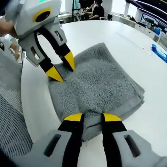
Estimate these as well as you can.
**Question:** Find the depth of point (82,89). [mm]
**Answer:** 142 mm.

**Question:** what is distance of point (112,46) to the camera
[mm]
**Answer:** 262 mm.

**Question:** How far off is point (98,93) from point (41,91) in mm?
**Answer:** 139 mm.

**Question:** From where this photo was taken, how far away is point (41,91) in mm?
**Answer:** 165 mm.

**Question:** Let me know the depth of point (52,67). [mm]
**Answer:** 132 mm.

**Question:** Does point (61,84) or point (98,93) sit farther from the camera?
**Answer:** Point (61,84).

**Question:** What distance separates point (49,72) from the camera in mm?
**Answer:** 133 mm.

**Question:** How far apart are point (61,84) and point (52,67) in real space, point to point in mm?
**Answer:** 41 mm.

